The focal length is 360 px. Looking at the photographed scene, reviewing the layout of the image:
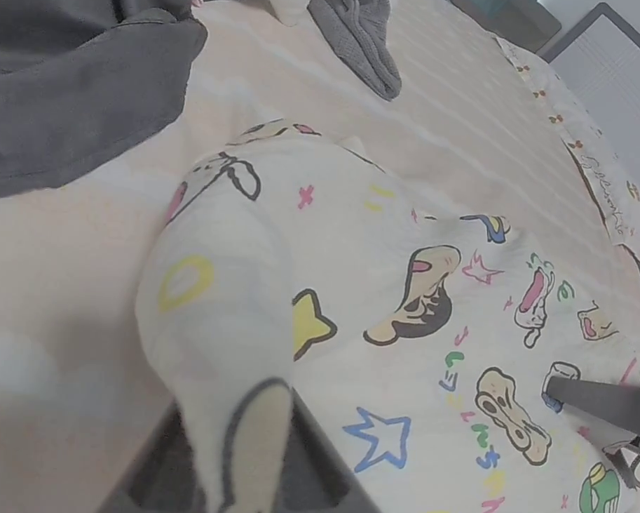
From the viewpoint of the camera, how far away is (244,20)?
8.80 inches

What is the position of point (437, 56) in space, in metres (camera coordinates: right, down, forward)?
(0.190, -0.289, 0.497)

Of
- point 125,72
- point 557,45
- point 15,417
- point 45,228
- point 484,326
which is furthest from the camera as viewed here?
point 557,45

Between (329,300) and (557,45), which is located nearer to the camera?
(329,300)

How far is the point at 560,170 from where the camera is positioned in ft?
2.200

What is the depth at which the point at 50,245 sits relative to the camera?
94 millimetres

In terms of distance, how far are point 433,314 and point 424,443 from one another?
0.142ft

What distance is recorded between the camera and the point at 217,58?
0.185 meters

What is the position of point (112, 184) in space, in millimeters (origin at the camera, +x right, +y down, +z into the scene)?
(-75, -25, 116)

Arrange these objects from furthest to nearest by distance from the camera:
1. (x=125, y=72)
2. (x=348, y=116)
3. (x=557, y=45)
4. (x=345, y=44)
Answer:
(x=557, y=45) > (x=345, y=44) > (x=348, y=116) > (x=125, y=72)

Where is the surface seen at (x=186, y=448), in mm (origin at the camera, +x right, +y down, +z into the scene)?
(-24, 39, 66)

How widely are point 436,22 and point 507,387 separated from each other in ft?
2.455

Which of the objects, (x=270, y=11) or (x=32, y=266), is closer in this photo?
(x=32, y=266)

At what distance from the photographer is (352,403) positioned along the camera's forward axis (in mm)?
103

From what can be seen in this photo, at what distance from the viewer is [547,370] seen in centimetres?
19.3

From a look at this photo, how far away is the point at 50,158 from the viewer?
10.1 cm

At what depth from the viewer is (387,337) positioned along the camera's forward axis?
4.63 inches

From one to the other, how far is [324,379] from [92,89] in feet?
0.428

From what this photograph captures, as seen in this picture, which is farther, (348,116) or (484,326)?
(348,116)

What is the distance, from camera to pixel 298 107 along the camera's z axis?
0.695ft

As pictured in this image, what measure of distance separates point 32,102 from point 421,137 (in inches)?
11.18

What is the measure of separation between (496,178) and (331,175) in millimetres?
321

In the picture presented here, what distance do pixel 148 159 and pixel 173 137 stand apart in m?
0.019
